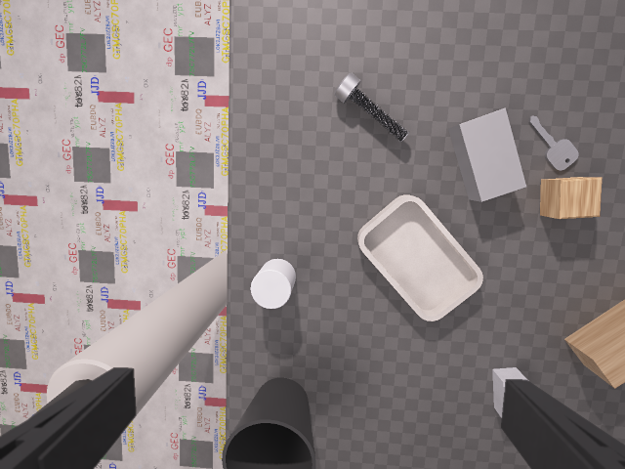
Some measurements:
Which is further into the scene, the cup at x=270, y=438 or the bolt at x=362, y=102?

the cup

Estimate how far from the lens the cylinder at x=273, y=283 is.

12.2 in

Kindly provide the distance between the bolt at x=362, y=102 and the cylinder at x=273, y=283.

6.7 in

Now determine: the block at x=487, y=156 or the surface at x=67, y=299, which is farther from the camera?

the surface at x=67, y=299

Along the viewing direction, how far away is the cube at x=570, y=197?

11.7 in

